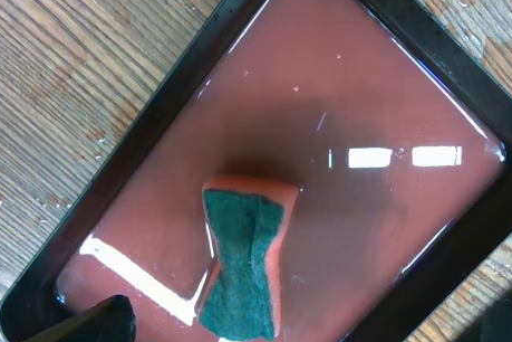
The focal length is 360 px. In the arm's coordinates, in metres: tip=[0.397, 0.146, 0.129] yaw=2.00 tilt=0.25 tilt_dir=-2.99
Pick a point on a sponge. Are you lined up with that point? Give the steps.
Sponge: pixel (248, 202)
Where the gripper would land: (294, 197)
Gap right in the picture ≈ -0.026 m
Gap up in the picture ≈ 0.003 m
Picture right, in the arm's axes = (cos(yaw), sin(yaw)) = (cos(2.00), sin(2.00)) = (-0.416, 0.909)
Picture up, in the arm's axes = (-sin(yaw), cos(yaw)) = (-0.909, -0.416)
Move = gap right * picture right + gap up * picture up = -0.026 * (-0.416, 0.909) + 0.003 * (-0.909, -0.416) = (0.008, -0.025) m
Target = tip + move = (0.397, 0.146) + (0.008, -0.025) = (0.405, 0.121) m
Distance to move = sqrt(0.008^2 + (-0.025)^2) = 0.026 m
Lined up (within 0.02 m)? 0.026 >= 0.02, so no
